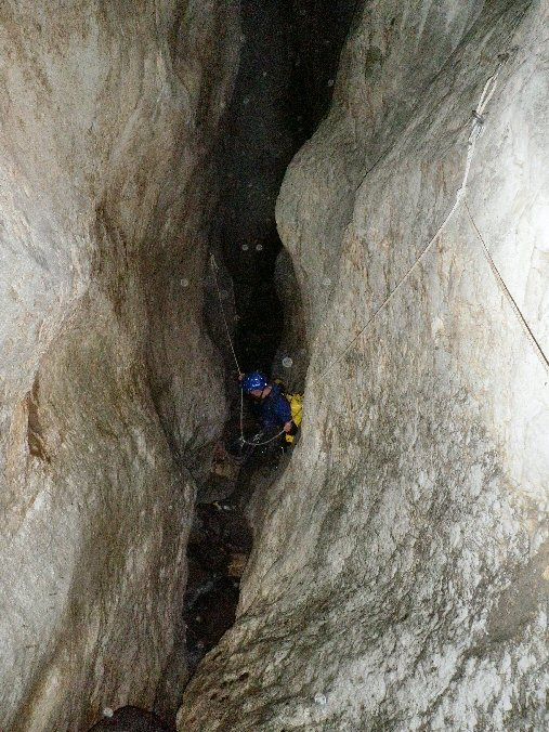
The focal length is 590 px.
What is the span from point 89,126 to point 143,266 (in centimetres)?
222

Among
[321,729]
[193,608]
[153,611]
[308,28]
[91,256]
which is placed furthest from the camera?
[308,28]

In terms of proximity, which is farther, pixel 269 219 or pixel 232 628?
pixel 269 219

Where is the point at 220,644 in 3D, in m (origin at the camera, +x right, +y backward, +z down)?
(-0.49, -5.41, 2.54)

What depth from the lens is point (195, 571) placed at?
9.88 meters

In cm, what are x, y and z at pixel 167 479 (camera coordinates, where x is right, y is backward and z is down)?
(-135, -747, 142)

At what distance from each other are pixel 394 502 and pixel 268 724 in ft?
5.82

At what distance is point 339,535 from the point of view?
508 cm

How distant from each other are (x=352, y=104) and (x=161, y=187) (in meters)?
2.78

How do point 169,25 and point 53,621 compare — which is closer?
point 53,621

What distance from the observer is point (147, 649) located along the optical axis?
22.6 ft

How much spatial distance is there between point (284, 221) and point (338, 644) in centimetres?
573

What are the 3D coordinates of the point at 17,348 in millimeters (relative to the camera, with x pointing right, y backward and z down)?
(-1827, -4227, -127)

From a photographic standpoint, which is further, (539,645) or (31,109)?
(31,109)

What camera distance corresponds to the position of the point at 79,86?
5469 mm

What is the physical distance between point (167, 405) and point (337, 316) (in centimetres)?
326

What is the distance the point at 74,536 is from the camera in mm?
5008

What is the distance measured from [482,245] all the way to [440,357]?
883 millimetres

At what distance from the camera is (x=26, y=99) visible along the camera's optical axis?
15.5ft

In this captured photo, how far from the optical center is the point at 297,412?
8992 mm

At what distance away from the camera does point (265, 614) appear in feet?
17.2

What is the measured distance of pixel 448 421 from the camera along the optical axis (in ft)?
13.2

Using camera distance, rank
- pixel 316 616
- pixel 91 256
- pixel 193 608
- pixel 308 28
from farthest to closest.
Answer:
pixel 308 28 > pixel 193 608 > pixel 91 256 > pixel 316 616
